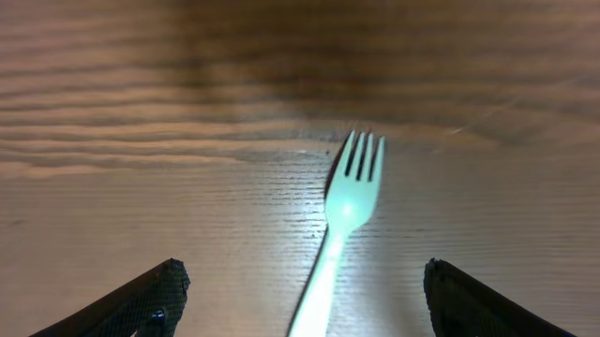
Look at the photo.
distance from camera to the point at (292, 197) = 17.2 centimetres.
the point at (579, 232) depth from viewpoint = 16.9 centimetres.
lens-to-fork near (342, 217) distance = 16.2 centimetres.
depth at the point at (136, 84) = 15.8 centimetres.
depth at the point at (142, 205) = 17.9 centimetres.
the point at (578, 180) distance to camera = 16.0 centimetres.
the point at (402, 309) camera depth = 19.1 centimetres.
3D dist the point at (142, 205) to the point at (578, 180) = 24.3 centimetres.
